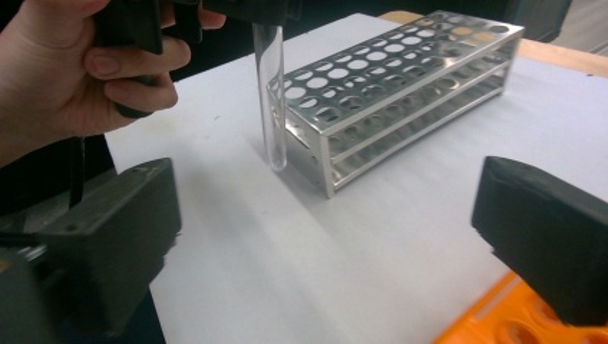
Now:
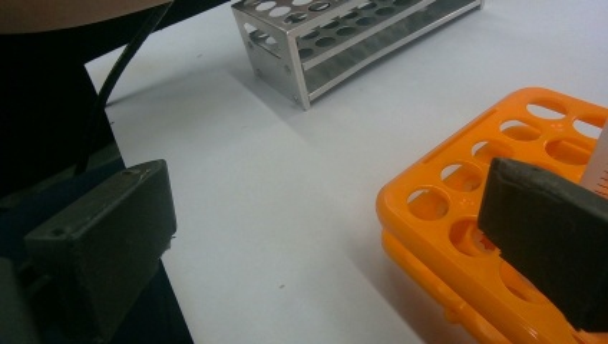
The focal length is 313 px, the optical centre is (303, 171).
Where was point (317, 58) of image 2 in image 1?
[347, 151]
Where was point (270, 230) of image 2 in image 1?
out of view
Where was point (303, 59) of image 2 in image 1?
[332, 153]
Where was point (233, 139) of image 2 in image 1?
[253, 227]
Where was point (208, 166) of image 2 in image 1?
[228, 260]
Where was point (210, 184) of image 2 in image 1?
[229, 283]
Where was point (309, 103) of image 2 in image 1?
[333, 192]
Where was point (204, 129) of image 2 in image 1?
[222, 210]
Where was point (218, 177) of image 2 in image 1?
[239, 274]
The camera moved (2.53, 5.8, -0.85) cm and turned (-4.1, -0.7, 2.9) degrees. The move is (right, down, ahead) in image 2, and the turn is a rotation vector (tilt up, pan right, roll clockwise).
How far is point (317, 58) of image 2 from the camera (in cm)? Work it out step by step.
In image 1: (347, 151)
Lens distortion: small
Corrected for the turn = (347, 151) rotated by (4.1, 0.7, -2.9) degrees = (350, 126)
Shift in y = 126 - 58 = 68 px
Pixels from centre = 126 - 171 = -45 px
Depth = (focal length * move down - pixels from centre * move ahead) / shift = (313 * 5.8 - (-45) * (-0.85)) / 68 = (1815.4 - 38.25) / 68 = 1777.15 / 68 = 26.1 cm
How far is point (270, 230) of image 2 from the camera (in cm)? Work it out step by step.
In image 1: out of view, so can't triangulate
Depth: about 20.3 cm
